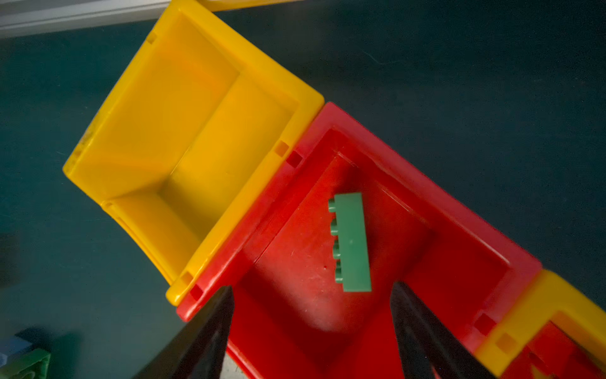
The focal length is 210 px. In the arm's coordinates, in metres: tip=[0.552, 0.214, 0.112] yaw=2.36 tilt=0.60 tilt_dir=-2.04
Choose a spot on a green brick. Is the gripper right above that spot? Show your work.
Green brick: pixel (350, 249)
Spot straight below the gripper: (321, 251)
Gap right in the image ≈ 0.023 m
Gap up in the image ≈ 0.010 m
Image right, in the arm's axes = (cos(yaw), sin(yaw)) = (cos(2.36), sin(2.36)) = (-0.710, 0.704)
Image up, in the arm's axes = (-sin(yaw), cos(yaw)) = (-0.704, -0.710)
Move = gap right × image right + gap up × image up = 0.023 × (-0.710, 0.704) + 0.010 × (-0.704, -0.710) = (-0.023, 0.009) m
New position = tip + move = (0.552, 0.214) + (-0.023, 0.009) = (0.529, 0.223) m
Length of the move = √((-0.023)² + 0.009²) = 0.025 m
Lined up (within 0.02 m)? 0.025 ≥ 0.02, so no
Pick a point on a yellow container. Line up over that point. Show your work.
Yellow container: pixel (200, 121)
Spot straight below the gripper: (321, 251)
Gap right in the image ≈ -0.109 m
Gap up in the image ≈ 0.109 m
Image right, in the arm's axes = (cos(yaw), sin(yaw)) = (cos(2.36), sin(2.36)) = (-0.710, 0.704)
Image up, in the arm's axes = (-sin(yaw), cos(yaw)) = (-0.704, -0.710)
Move = gap right × image right + gap up × image up = -0.109 × (-0.710, 0.704) + 0.109 × (-0.704, -0.710) = (0.001, -0.154) m
New position = tip + move = (0.552, 0.214) + (0.001, -0.154) = (0.553, 0.060) m
Length of the move = √(0.001² + (-0.154)²) = 0.154 m
Already lined up (within 0.02 m)? 0.154 ≥ 0.02, so no
